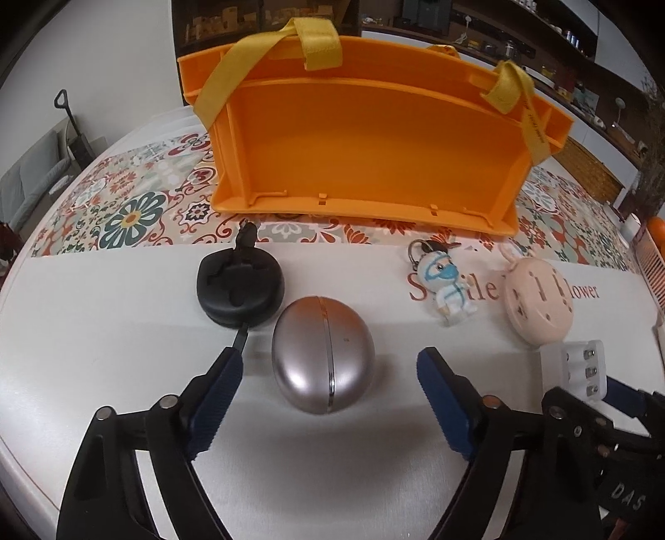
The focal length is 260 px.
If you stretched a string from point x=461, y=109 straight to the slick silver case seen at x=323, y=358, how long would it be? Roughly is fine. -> My estimate is 0.17 meters.
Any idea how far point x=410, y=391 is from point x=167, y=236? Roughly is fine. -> 0.23 meters
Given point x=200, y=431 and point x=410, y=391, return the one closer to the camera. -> Point x=200, y=431, it seems.
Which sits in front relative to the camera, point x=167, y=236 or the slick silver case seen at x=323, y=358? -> Should be the slick silver case seen at x=323, y=358.
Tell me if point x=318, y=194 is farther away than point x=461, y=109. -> Yes
